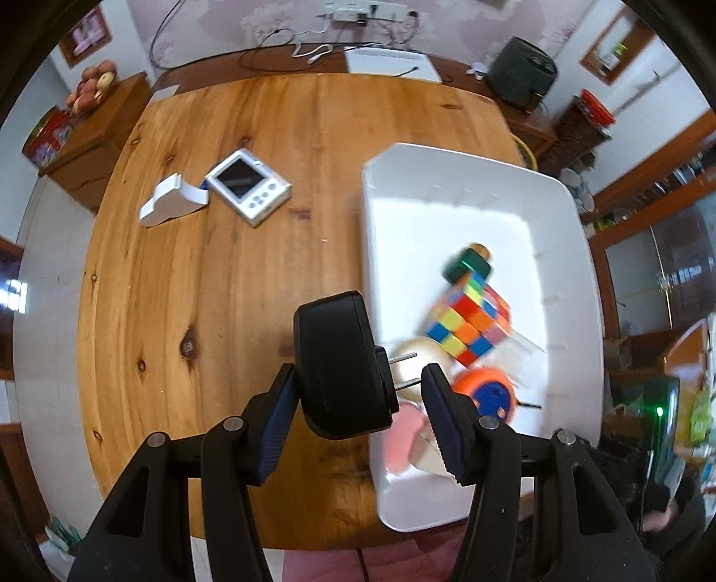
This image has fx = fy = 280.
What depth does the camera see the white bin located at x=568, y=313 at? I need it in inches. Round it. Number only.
10

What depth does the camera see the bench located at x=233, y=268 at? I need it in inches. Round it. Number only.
10

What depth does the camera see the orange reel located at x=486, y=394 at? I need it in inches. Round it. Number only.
9

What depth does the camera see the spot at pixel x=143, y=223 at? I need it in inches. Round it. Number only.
9

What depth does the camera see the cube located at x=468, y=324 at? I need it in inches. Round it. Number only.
8

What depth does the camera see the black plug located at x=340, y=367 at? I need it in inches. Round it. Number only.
4

